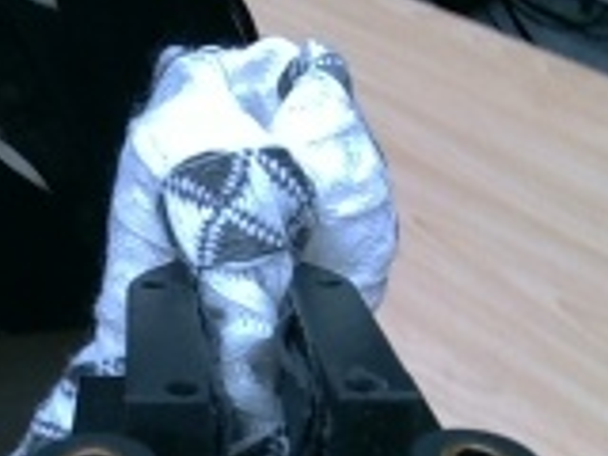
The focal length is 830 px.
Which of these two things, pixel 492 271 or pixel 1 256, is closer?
pixel 1 256

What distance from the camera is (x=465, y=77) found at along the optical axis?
1.658ft

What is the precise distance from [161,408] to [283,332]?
0.084 ft

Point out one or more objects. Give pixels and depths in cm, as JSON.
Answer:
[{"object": "cloth", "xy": [256, 195], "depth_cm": 9.9}]

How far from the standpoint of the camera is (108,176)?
0.564 feet

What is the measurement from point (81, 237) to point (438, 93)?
0.345m

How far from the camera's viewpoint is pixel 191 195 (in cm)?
9.8

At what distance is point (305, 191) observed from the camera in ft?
0.343

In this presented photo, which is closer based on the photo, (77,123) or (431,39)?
(77,123)

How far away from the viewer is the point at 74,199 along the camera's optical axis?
175mm

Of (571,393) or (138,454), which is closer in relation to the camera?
(138,454)

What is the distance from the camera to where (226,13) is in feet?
0.520

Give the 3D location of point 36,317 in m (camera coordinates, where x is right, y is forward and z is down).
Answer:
(-0.065, 0.191, 0.022)

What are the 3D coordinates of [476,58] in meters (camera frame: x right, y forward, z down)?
(0.100, 0.522, -0.100)

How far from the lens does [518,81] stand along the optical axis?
50.7 centimetres

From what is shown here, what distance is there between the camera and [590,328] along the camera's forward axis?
0.370 meters

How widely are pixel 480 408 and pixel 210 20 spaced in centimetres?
22.2
